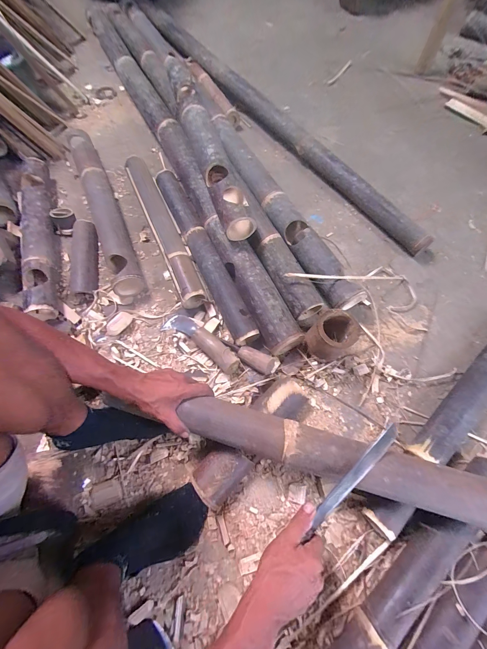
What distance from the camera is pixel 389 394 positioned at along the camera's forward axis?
1.972ft

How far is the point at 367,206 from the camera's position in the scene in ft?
2.53

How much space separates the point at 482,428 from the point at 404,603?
375 millimetres

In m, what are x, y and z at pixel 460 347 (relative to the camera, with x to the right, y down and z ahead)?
(0.523, 0.056, 0.639)

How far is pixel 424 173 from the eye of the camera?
0.86 metres

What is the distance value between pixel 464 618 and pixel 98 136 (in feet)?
4.81

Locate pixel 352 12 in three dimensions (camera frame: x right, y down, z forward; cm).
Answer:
(53.0, -151.4, 128.3)

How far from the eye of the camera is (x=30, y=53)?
0.81m

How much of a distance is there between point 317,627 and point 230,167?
969mm

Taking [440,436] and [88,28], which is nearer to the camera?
[440,436]

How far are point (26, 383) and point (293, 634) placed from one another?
22.67 inches

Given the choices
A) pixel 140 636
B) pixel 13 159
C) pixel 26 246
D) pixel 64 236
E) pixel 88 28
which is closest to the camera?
pixel 140 636

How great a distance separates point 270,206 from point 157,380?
54.6 centimetres

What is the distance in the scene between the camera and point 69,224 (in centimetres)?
75.2

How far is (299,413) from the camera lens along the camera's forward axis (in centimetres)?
58.7

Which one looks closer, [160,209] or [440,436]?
[440,436]

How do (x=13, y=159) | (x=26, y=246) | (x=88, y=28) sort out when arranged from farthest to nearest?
(x=88, y=28) > (x=13, y=159) > (x=26, y=246)

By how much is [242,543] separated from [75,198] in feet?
3.31

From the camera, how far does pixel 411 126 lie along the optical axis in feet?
3.08

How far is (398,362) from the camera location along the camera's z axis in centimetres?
62.8

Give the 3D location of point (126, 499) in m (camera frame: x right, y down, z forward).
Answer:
(-0.228, 0.344, 0.519)

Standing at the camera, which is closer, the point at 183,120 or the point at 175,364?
the point at 175,364

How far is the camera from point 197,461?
21.64 inches
